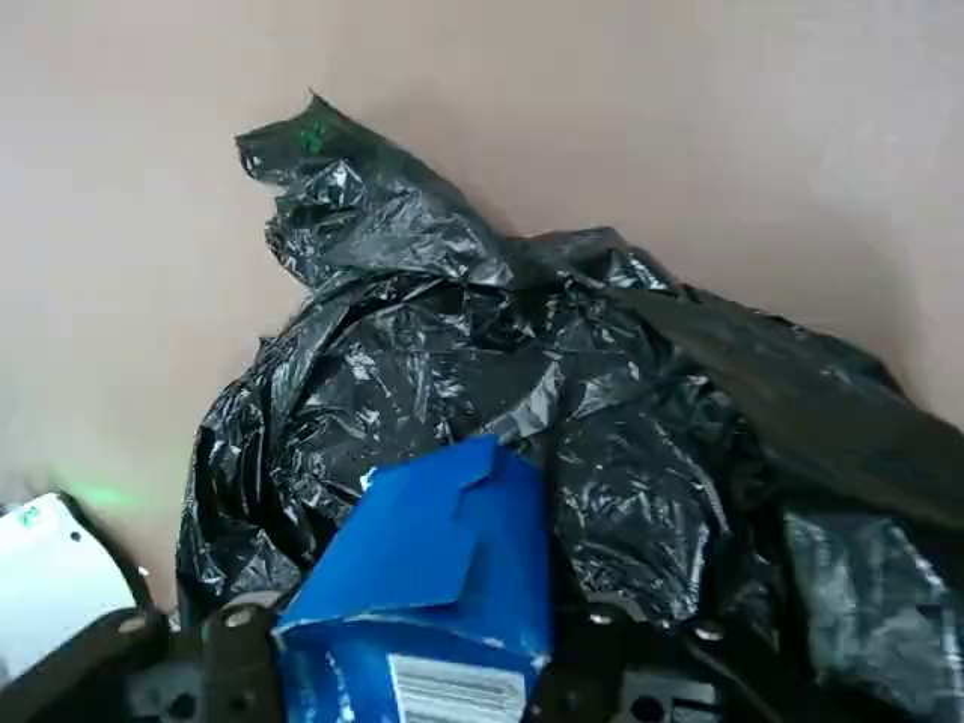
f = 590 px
[request] move needed by the fingertips to reach the black bag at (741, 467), gripper frame
Use centimetres.
[reply] 9.6 to the right; 1.1 up; 4.9 forward
